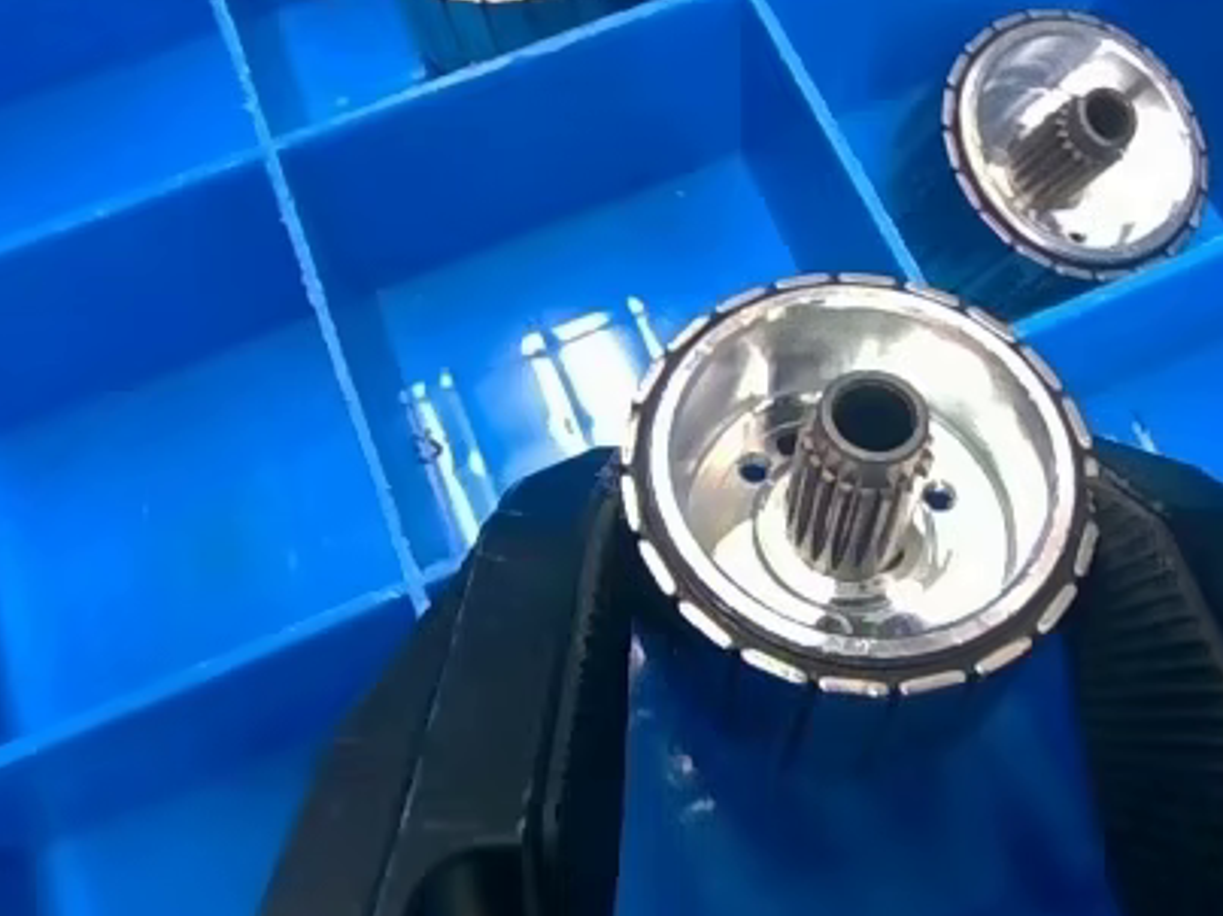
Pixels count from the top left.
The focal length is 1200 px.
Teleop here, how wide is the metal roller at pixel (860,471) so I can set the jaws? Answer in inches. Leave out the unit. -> 1.3
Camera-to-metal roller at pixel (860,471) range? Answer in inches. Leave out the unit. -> 3.2
